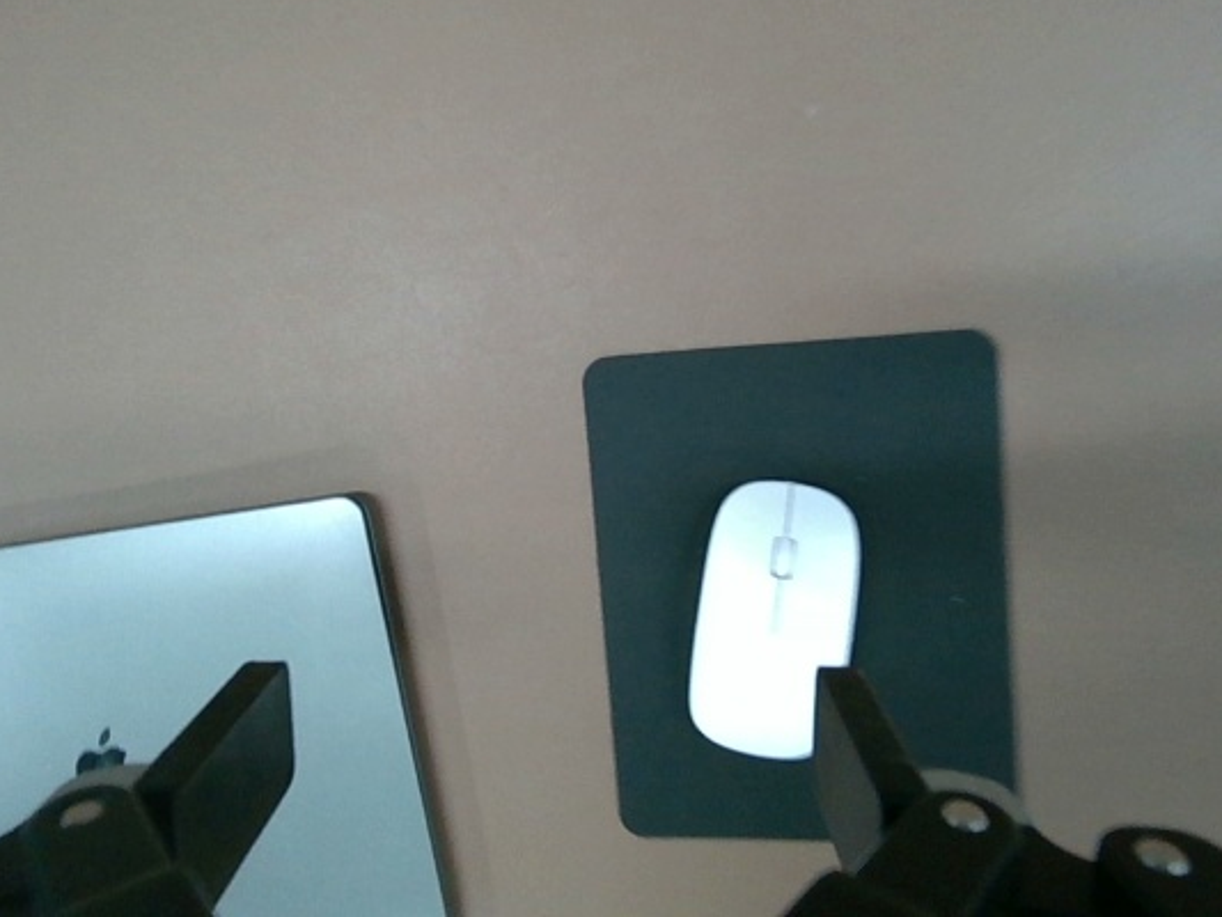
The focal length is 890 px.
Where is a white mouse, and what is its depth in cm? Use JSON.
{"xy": [780, 574], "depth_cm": 33.8}
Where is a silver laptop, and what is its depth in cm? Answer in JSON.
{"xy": [21, 663], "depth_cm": 41.1}
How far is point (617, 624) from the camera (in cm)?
37.5
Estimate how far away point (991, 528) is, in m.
0.348
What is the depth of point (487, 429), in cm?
37.7
